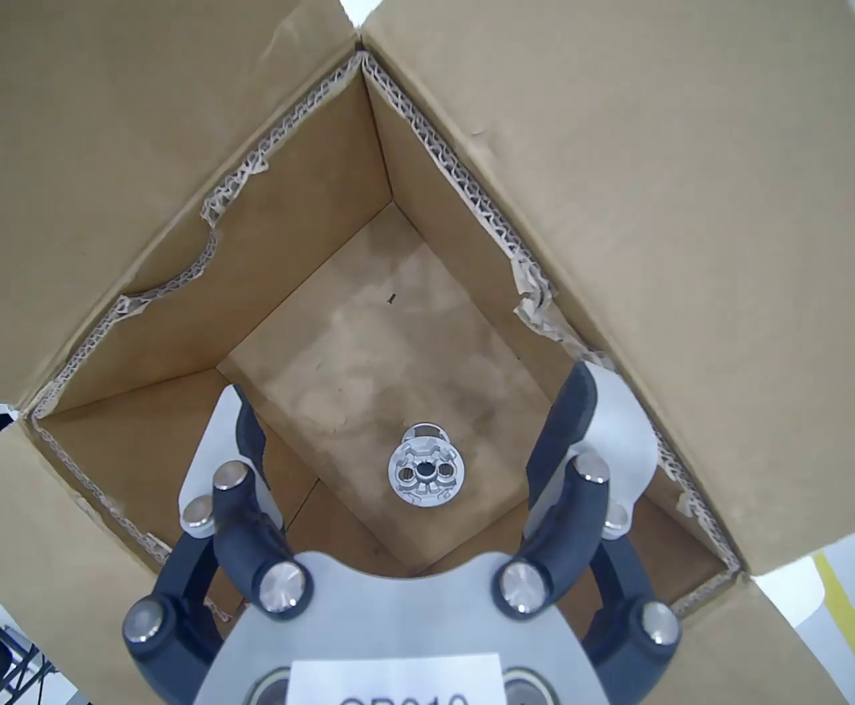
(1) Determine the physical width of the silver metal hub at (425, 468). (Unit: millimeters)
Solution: About 57 millimeters across.
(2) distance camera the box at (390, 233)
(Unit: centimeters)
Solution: It's 27.3 centimeters away.
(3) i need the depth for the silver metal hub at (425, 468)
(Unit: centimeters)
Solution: Estimated at 23.9 centimeters.
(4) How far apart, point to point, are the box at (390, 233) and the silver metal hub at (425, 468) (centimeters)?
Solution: Somewhere around 19.2 centimeters.
